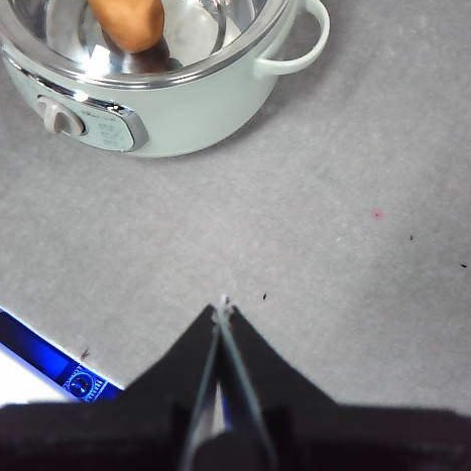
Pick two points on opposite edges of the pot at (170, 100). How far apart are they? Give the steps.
True size ≈ 21.8 cm
Edge pixels: (8, 72), (296, 72)
Size in the image = 296 - 8 = 288 px
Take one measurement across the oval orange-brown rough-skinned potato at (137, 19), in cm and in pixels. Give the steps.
True size ≈ 5.4 cm
Edge pixels: (97, 19), (163, 19)
Size in the image = 163 - 97 = 66 px
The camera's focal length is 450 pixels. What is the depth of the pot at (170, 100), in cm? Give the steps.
Depth = focal length * true size / size in the image = 450 * 21.8 / 288 = 34.1 cm
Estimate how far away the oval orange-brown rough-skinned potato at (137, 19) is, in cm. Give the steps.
Depth = focal length * true size / size in the image = 450 * 5.4 / 66 = 36.8 cm
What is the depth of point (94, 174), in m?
0.432
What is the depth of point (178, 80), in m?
0.310
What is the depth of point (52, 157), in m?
0.435
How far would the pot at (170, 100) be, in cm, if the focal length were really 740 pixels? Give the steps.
Depth = focal length * true size / size in the image = 740 * 21.8 / 288 = 56.0 cm
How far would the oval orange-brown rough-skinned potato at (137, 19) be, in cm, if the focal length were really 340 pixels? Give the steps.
Depth = focal length * true size / size in the image = 340 * 5.4 / 66 = 27.8 cm
